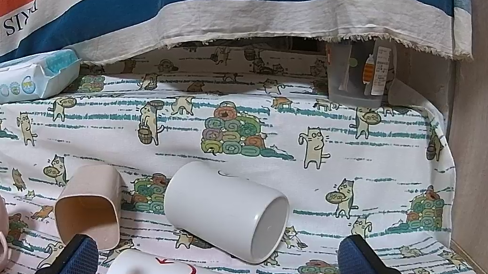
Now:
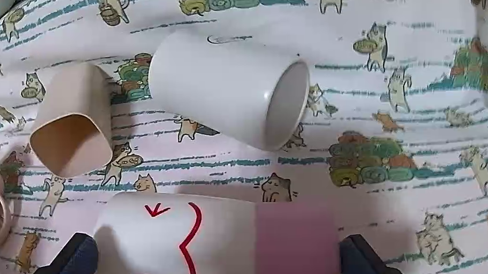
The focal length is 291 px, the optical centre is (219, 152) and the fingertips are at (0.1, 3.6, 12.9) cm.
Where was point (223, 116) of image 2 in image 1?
[219, 229]
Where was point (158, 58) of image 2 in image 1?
[176, 178]
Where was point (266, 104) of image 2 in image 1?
[255, 224]
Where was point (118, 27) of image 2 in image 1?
[147, 146]
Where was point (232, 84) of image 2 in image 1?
[232, 206]
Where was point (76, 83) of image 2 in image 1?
[106, 176]
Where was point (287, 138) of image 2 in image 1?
[265, 257]
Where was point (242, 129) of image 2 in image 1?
[232, 241]
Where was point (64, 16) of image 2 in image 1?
[108, 121]
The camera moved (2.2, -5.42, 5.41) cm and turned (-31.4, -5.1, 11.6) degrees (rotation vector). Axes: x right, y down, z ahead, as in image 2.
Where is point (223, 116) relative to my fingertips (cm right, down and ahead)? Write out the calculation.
In image 1: (219, 229)
Lens distortion: small
Without the rotation = (219, 229) rotated by (31.4, 5.1, -11.6) degrees = (245, 62)
Shift in y = 62 − 116 = -54 px
Pixels from centre = 62 − 152 = -90 px
Depth = (focal length × move down − pixels from centre × move ahead) / shift = (291 × (-5.42) − (-90) × 5.41) / (-54) = (-1577.22 − (-486.9)) / (-54) = -1090.32 / (-54) = 20.2 cm
Right of the camera = (x − centre x) × depth / focal length = (223 − 219) × 20.2 / 291 = 0.3 cm
Down from the camera = (y − centre y) × depth / focal length = (116 − 152) × 20.2 / 291 = -2.5 cm
Offset = (right, down, depth) − fingertips = (0.3, -2.5, 20.2) − (0.1, 3.6, 12.9) = (0.2, -6.1, 7.3) cm
If I closed now, would that point be between the fingertips? no
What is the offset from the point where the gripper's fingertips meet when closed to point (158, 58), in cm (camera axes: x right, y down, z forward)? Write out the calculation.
In image 1: (176, 178)
Lens distortion: too large to triangulate
Depth ≈ 22.3 cm
Right of the camera ≈ -4.9 cm
Down from the camera ≈ -7.5 cm
Offset = (right, down, depth) − fingertips = (-4.9, -7.5, 22.3) − (0.1, 3.6, 12.9) = (-5.0, -11.1, 9.4) cm
If I closed now, would that point be between the fingertips? no
